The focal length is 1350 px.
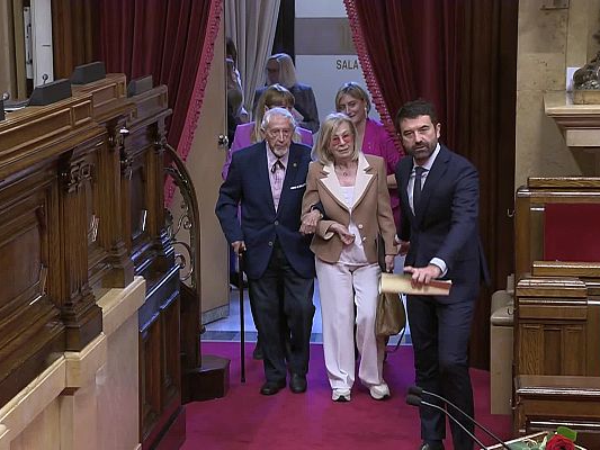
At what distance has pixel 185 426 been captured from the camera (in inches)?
234

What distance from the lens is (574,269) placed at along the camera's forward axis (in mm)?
4678

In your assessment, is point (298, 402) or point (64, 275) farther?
point (298, 402)

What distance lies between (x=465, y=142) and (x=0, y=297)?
3895 mm

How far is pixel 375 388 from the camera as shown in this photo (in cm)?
647

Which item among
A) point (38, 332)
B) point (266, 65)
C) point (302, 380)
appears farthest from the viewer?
point (266, 65)

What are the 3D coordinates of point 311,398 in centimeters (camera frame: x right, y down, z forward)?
(5, 84, 649)

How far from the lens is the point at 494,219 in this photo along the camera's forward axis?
23.4 feet

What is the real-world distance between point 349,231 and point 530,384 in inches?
105

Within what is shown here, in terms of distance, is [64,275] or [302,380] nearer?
[64,275]

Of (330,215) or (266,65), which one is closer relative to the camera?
(330,215)

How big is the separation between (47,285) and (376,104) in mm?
3446

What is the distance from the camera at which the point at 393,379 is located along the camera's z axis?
6849 mm

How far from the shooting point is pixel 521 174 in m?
6.83

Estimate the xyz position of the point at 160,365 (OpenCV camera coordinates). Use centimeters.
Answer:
(-57, 57, 548)

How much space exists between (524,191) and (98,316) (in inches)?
80.2

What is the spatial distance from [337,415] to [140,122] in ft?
5.96

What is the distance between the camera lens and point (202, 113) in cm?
769

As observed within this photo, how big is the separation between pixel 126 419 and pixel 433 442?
53.3 inches

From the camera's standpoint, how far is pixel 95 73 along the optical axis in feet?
15.9

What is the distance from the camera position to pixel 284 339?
22.1 ft

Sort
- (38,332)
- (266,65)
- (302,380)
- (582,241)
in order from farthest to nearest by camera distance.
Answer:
(266,65) > (302,380) > (582,241) > (38,332)

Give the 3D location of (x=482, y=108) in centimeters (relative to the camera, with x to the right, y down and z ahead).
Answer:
(95, -61, 703)
